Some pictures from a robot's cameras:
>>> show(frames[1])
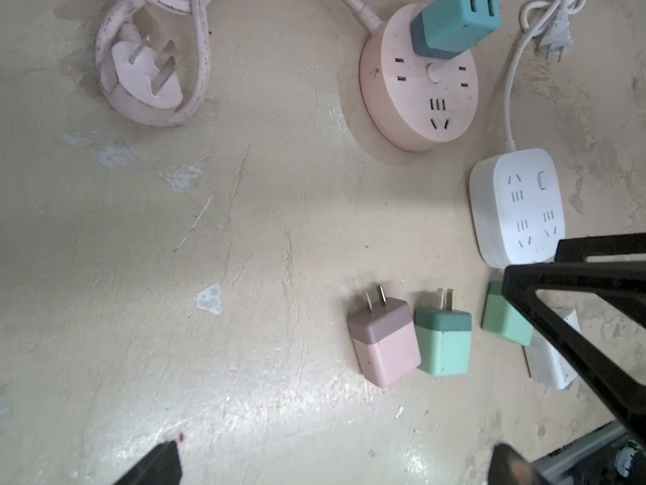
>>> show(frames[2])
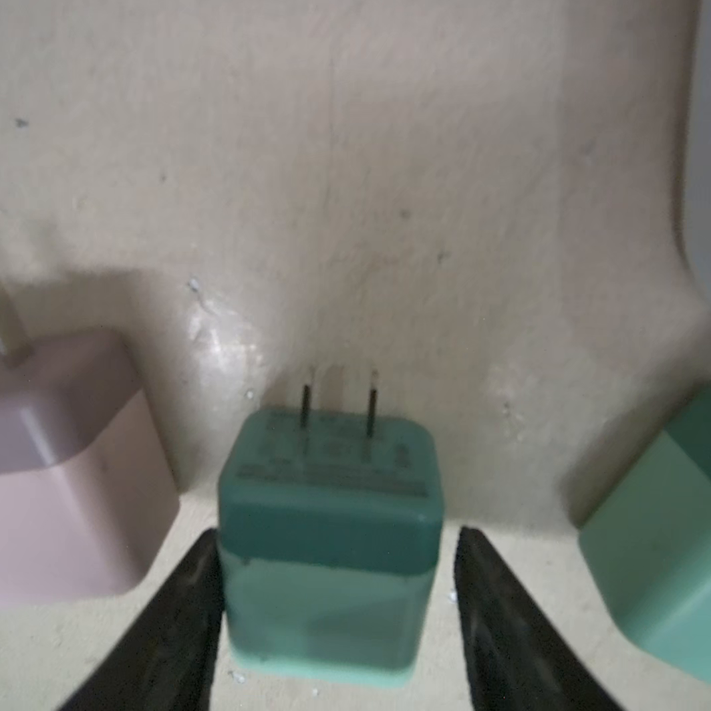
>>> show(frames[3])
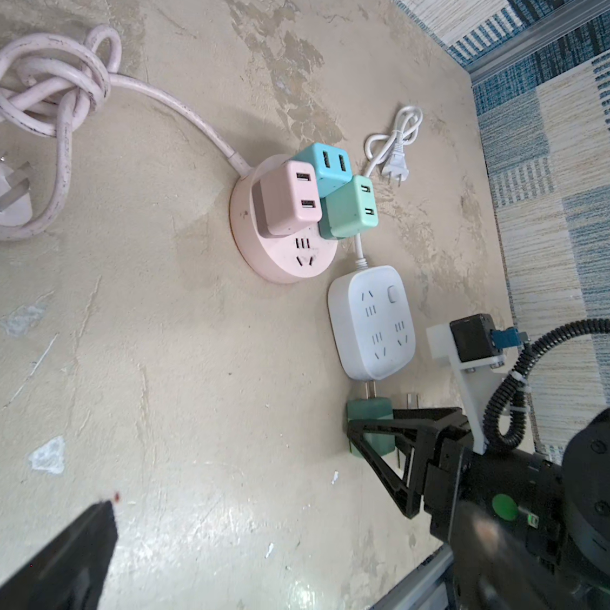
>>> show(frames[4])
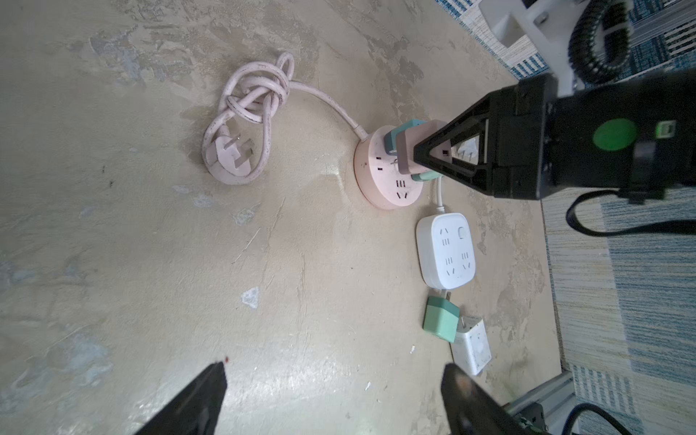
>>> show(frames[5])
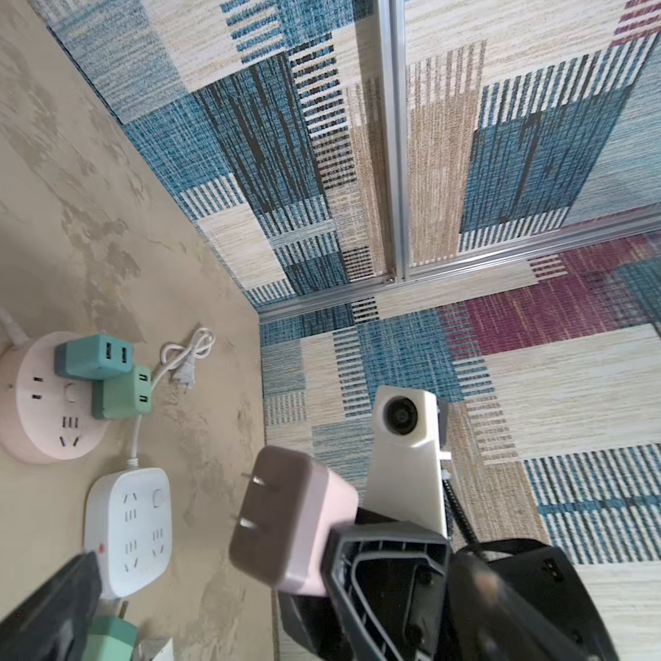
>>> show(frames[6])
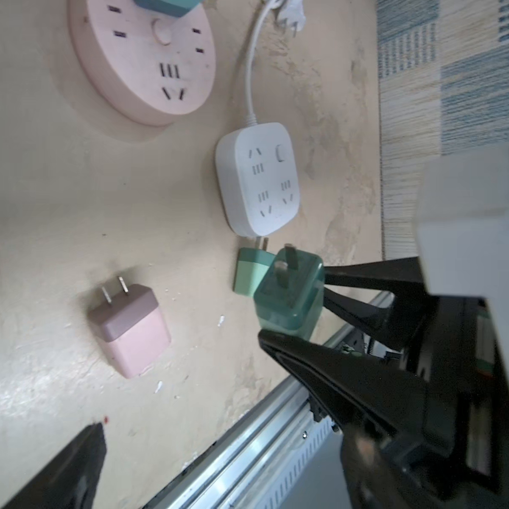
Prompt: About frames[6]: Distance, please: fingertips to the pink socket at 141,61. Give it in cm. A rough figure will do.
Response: Approx. 19 cm.

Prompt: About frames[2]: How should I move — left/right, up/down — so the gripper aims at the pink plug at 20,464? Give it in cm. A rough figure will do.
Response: 5 cm to the left, 3 cm up.

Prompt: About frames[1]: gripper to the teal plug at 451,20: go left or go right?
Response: Right.

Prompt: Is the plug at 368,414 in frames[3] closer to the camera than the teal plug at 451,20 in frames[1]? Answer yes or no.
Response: No.

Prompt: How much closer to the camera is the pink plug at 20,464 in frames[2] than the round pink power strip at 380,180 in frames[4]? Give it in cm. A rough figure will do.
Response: 21 cm.

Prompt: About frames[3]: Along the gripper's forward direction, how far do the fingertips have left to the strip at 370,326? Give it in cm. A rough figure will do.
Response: Approx. 22 cm.

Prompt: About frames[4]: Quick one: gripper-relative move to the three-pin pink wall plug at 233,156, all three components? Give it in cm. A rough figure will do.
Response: 8 cm to the left, 3 cm up, 14 cm forward.

